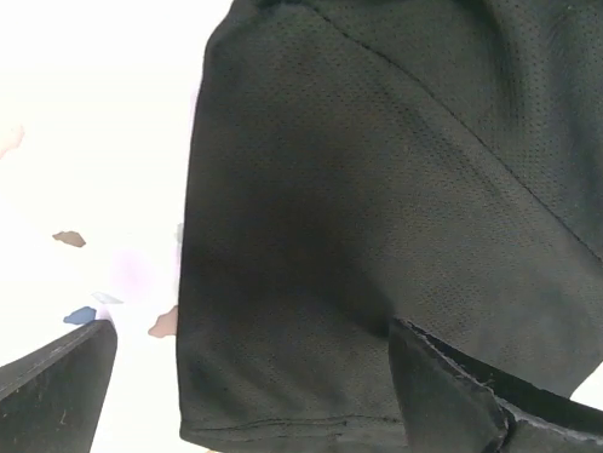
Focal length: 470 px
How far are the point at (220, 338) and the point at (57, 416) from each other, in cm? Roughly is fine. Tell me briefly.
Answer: Best guess: 6 centimetres.
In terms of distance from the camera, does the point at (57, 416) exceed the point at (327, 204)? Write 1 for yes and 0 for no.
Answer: 0
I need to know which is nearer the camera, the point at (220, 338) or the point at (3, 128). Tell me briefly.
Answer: Closer: the point at (3, 128)
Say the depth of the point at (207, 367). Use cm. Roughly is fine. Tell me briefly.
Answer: About 16 centimetres.
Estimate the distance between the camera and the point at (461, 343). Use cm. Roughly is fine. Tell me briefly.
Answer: It's roughly 16 centimetres from the lens.
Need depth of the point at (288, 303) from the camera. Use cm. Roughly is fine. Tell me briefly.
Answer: Around 15 centimetres.
